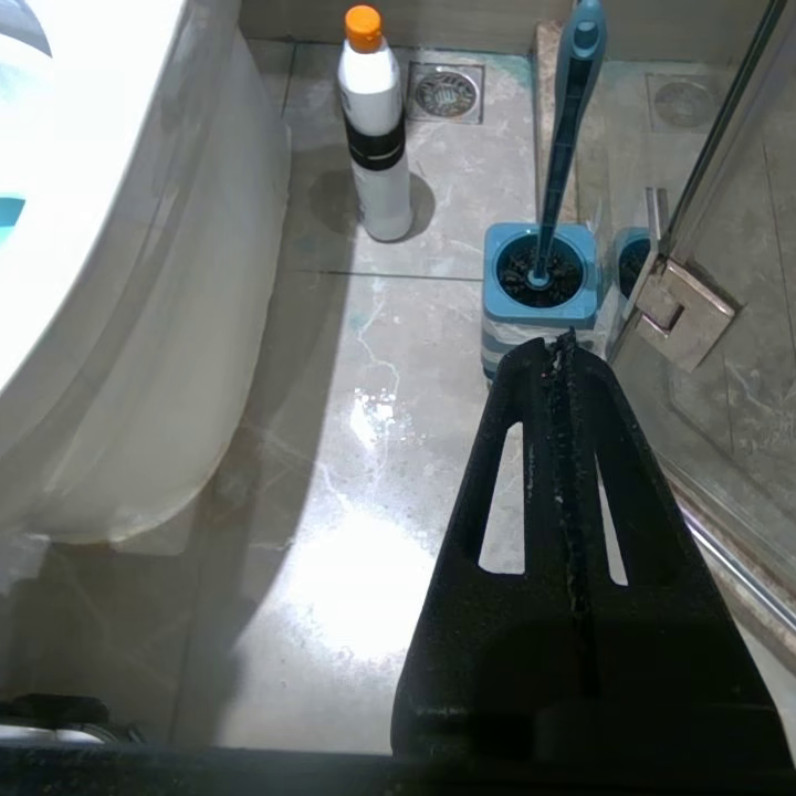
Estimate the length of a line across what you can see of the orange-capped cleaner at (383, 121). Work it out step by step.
Actual size: about 5.8 cm
Edges: (345, 126), (404, 119)
Size in pixels = sqrt((404 - 345)^2 + (126 - 119)^2) = 59 px
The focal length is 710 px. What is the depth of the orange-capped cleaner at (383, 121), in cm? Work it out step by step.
Depth = focal length * actual size / size in pixels = 710 * 5.8 / 59 = 69.8 cm
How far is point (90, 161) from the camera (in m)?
0.38
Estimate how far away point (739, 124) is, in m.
0.34
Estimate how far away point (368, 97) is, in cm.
65.8
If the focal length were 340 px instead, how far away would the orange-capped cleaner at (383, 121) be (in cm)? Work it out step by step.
Depth = focal length * actual size / size in pixels = 340 * 5.8 / 59 = 33.4 cm
